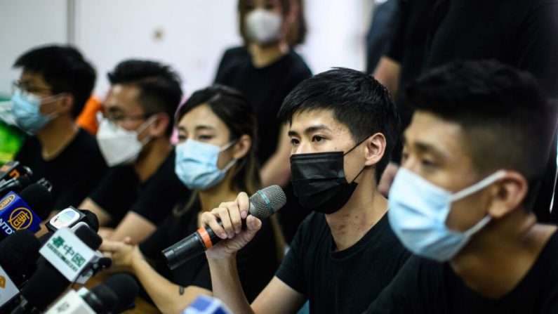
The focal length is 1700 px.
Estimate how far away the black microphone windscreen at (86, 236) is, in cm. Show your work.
Edges: (77, 228), (99, 246)
True size parallel to the image plane ≈ 4.4 cm
Size in the image = √((99 - 77)² + (246 - 228)²) = 28 px
Distance from the camera = focal length · true size / size in the image = 1700 · 4.4 / 28 = 267.1 cm
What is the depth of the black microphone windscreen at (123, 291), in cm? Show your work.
Edges: (120, 273), (120, 313)
True size parallel to the image plane ≈ 6.2 cm
Size in the image = 313 - 273 = 40 px
Distance from the camera = focal length · true size / size in the image = 1700 · 6.2 / 40 = 263.5 cm
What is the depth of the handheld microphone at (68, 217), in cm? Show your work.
Edges: (45, 224), (99, 223)
True size parallel to the image plane ≈ 8.7 cm
Size in the image = √((99 - 45)² + (224 - 223)²) = 54 px
Distance from the camera = focal length · true size / size in the image = 1700 · 8.7 / 54 = 273.9 cm
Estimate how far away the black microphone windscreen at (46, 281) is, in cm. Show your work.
Edges: (57, 270), (28, 303)
True size parallel to the image plane ≈ 6.9 cm
Size in the image = √((57 - 28)² + (303 - 270)²) = 44 px
Distance from the camera = focal length · true size / size in the image = 1700 · 6.9 / 44 = 266.6 cm
